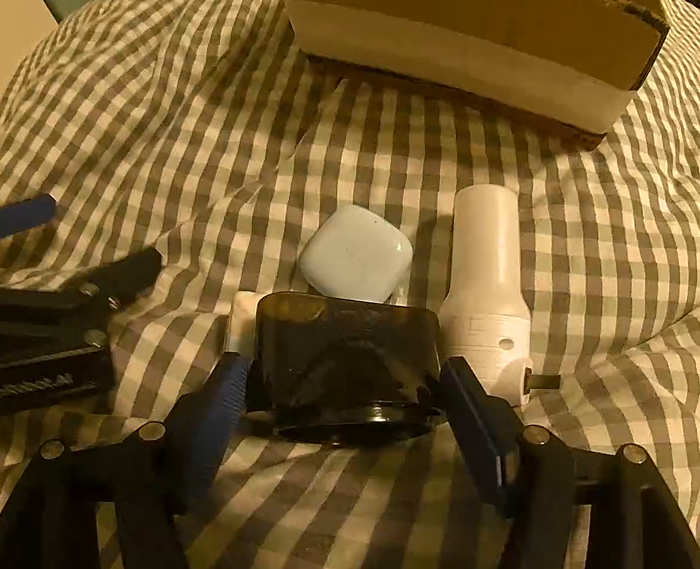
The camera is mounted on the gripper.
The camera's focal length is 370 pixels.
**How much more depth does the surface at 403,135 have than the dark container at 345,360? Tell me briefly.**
9.1cm farther.

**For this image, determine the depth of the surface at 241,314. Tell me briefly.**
Looks like 14.8cm.

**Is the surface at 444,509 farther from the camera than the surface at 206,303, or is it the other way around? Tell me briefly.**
The surface at 206,303, it's more distant.

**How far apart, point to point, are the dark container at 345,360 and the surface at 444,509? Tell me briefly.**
Roughly 5.6cm in a straight line.

